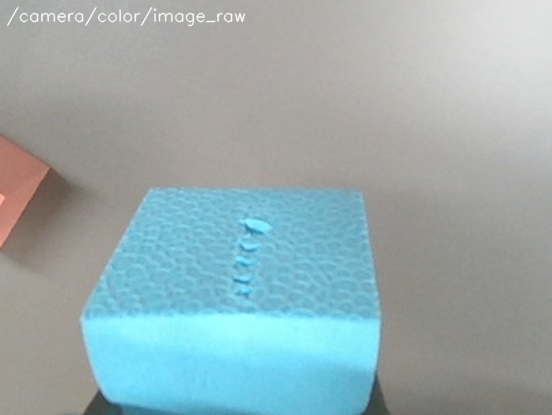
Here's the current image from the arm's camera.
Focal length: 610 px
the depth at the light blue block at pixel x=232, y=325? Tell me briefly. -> Roughly 12 centimetres from the viewpoint.
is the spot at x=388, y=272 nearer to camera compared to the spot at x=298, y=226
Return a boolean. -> false
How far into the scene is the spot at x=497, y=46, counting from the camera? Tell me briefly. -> Around 32 centimetres.
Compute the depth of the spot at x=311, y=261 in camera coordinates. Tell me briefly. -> 13 centimetres, roughly.
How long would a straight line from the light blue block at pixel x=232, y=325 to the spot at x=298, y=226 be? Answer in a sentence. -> That's roughly 4 centimetres.
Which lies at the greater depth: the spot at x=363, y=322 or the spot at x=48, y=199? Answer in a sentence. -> The spot at x=48, y=199 is deeper.
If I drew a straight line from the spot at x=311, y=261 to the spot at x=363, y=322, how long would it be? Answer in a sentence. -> That's roughly 2 centimetres.
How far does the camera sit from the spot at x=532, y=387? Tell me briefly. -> About 37 centimetres from the camera.
